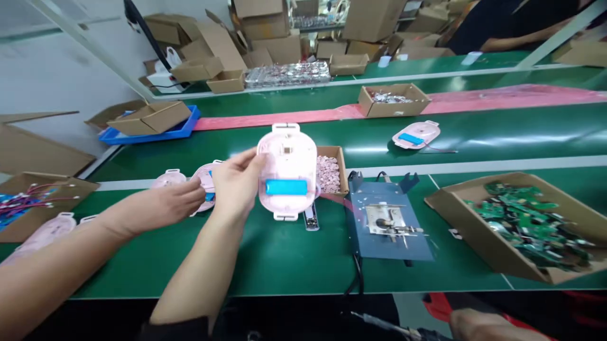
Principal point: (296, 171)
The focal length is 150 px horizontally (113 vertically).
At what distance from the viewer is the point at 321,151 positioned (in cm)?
44.3

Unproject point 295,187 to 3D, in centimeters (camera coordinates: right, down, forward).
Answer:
(-0.1, 3.4, 23.8)

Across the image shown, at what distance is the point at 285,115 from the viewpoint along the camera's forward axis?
0.601m

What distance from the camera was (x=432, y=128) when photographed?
19.52 inches

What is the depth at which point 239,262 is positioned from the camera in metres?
0.338

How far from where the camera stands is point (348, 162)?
58.42 inches

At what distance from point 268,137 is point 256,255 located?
1.115 ft

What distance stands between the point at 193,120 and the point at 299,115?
442 mm

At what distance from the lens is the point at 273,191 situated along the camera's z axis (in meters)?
0.243

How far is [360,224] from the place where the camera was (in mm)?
275

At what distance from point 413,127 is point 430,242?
1.531ft

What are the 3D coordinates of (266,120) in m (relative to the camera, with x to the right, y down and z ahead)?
(-0.119, -0.273, 0.606)

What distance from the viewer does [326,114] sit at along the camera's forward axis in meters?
0.606

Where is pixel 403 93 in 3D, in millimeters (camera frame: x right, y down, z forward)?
(447, -428, 615)

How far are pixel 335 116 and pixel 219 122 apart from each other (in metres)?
0.477

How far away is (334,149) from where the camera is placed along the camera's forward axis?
0.433 m
